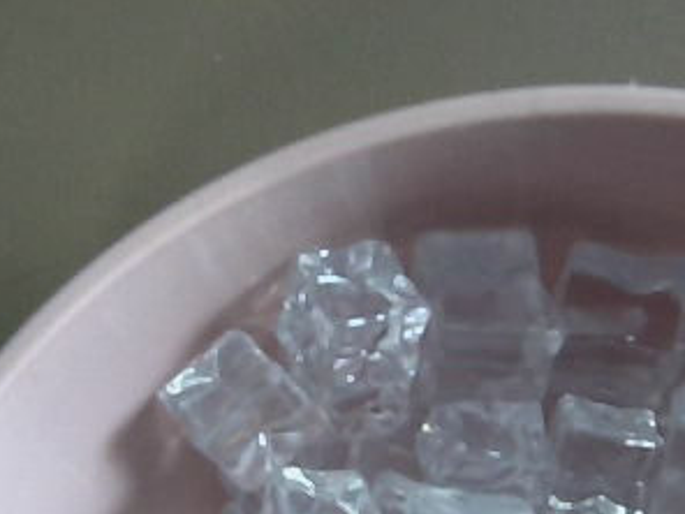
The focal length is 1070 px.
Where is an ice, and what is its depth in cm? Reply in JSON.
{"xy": [246, 415], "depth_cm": 18.1}
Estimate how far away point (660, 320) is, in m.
0.18
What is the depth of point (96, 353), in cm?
15.0
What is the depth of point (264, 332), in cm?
17.8
